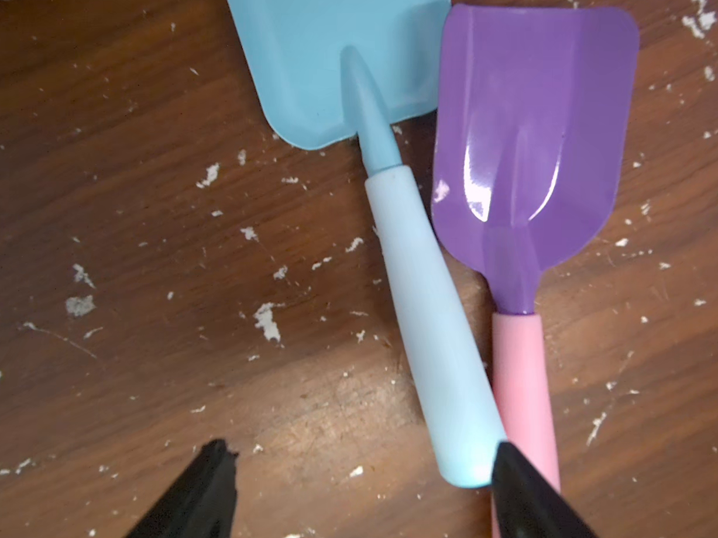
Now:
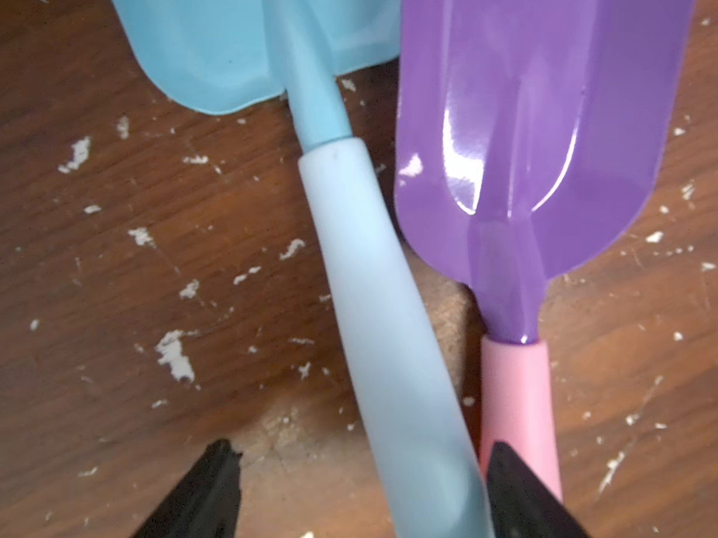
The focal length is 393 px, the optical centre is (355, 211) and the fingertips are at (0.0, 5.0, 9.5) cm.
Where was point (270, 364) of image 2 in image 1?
[336, 330]
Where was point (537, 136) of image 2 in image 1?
[530, 167]
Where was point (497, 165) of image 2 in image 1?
[502, 187]
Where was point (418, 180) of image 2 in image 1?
[446, 197]
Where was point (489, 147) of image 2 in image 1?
[496, 174]
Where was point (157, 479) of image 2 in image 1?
[247, 417]
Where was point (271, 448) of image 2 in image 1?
[333, 396]
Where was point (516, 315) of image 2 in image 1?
[519, 296]
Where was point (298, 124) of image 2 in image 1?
[365, 156]
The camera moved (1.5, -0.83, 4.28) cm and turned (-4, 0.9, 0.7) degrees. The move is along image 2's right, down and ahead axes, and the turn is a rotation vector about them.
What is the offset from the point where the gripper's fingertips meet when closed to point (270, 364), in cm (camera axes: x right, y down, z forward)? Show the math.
Same point in image 1: (336, 330)
Lens distortion: small
Corrected for the turn = (336, 330) rotated by (4, -0.9, -0.7) degrees = (331, 301)
Disparity in y = 301 - 364 = -63 px
Pixels from centre = 301 - 211 = 90 px
Depth = (focal length * move down - pixels from centre * move ahead) / disparity = (393 * (-0.83) - 90 * 4.28) / (-63) = (-326.19 - 385.2) / (-63) = -711.39 / (-63) = 11.3 cm
Right of the camera ≈ -2.4 cm
Down from the camera ≈ 4.1 cm
From the fingertips = (right, down, depth) - fingertips = (-2.4, 4.1, 11.3) - (0.0, 5.0, 9.5) = (-2.4, -0.9, 1.8) cm
Between the fingers? no
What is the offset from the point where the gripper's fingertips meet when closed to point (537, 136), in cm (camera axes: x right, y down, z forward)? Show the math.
Same point in image 1: (530, 167)
Lens distortion: small
Corrected for the turn = (530, 167) rotated by (4, -0.9, -0.7) degrees = (524, 137)
Disparity in x = 524 - 537 = -13 px
Pixels from centre = 524 - 355 = 169 px
Depth = (focal length * move right - pixels from centre * move ahead) / disparity = (393 * 1.5 - 169 * 4.28) / (-13) = (589.5 - 723.32) / (-13) = -133.82 / (-13) = 10.3 cm
Right of the camera = (x - centre x) * depth / focal length = (537 - 355) * 10.3 / 393 = 4.8 cm
Down from the camera = (y - centre y) * depth / focal length = (136 - 211) * 10.3 / 393 = -2.0 cm
From the fingertips = (right, down, depth) - fingertips = (4.8, -2.0, 10.3) - (0.0, 5.0, 9.5) = (4.8, -7.0, 0.8) cm
Between the fingers? no
